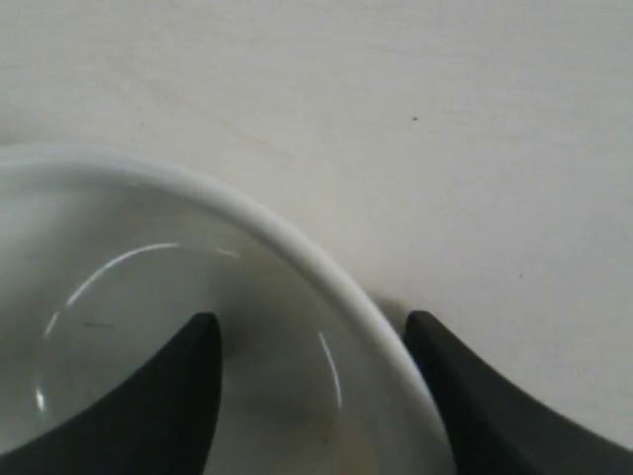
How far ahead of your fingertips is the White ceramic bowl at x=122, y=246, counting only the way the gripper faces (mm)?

About 13 mm along the axis.

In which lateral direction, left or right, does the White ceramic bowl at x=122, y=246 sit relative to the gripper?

Going by the photo, left.

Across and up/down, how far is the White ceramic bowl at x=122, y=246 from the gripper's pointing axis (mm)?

It's 48 mm to the left and 22 mm up.

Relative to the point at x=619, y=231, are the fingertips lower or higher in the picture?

In the picture, the fingertips appear lower than the point at x=619, y=231.

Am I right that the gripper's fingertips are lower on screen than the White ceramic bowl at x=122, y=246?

Yes.

